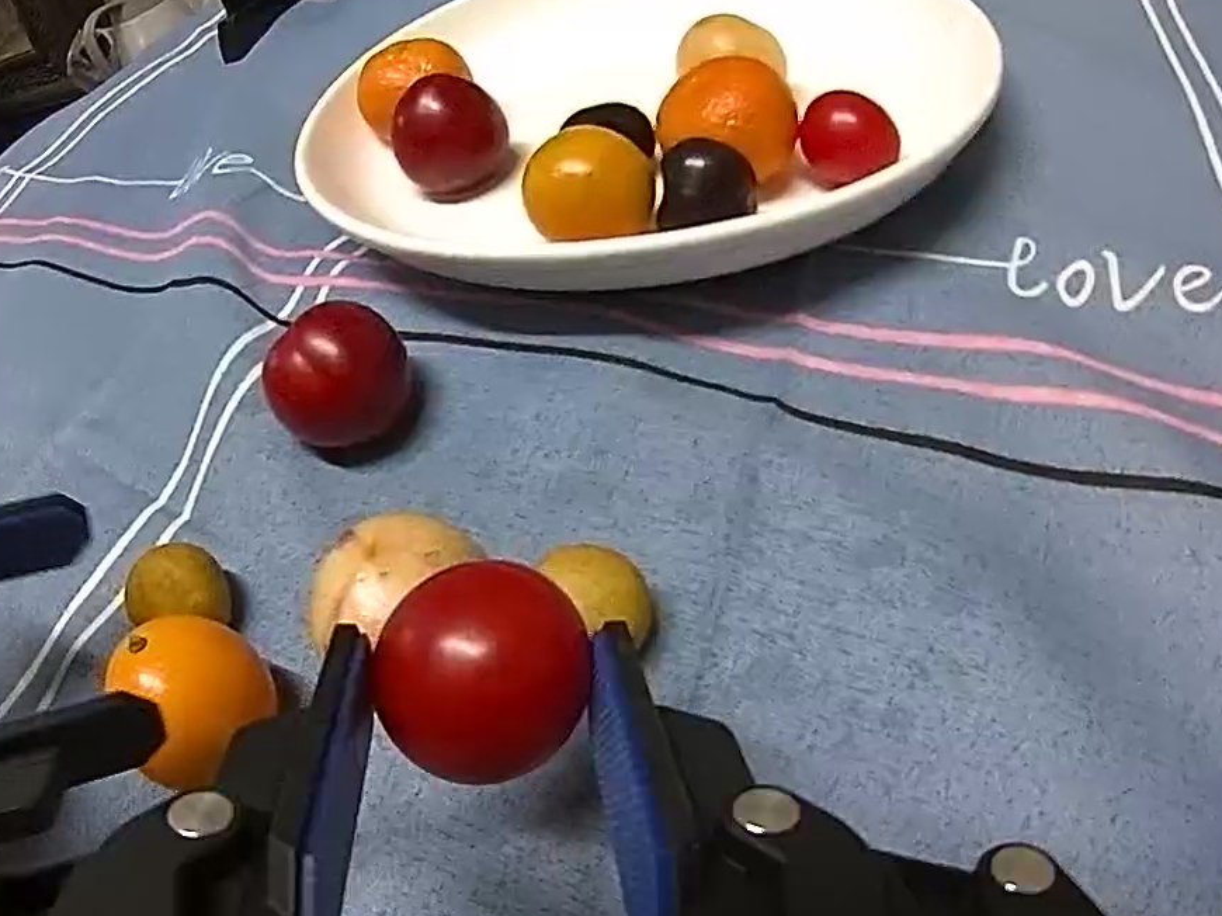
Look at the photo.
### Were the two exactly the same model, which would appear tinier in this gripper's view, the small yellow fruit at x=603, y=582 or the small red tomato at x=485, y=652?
the small yellow fruit

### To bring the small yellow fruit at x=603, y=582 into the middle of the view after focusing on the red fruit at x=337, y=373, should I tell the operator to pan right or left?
right

